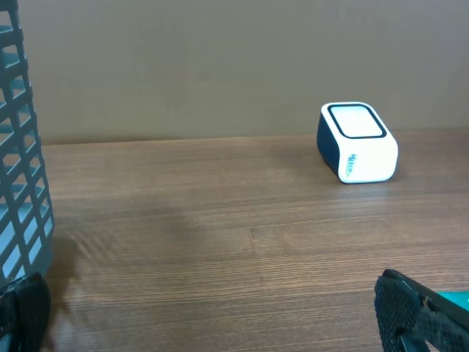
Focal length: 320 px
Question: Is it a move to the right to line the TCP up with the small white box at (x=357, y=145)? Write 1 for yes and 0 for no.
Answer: 1

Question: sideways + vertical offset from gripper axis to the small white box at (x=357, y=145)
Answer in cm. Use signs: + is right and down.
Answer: 20.1, 8.5

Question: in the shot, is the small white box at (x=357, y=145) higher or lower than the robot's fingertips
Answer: higher

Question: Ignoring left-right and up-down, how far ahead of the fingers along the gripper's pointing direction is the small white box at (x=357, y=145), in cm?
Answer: 35.3

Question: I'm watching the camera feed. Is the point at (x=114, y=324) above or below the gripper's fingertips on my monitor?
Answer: below

